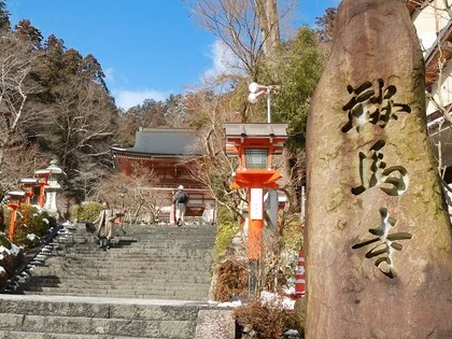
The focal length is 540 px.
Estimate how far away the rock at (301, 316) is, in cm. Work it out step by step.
Edges: (301, 296), (301, 337)
Physical span: about 37.3 cm
Span in pixels = 337 - 296 = 41 px
Depth = focal length * physical span / span in pixels = 540 * 37.3 / 41 = 491.3 cm
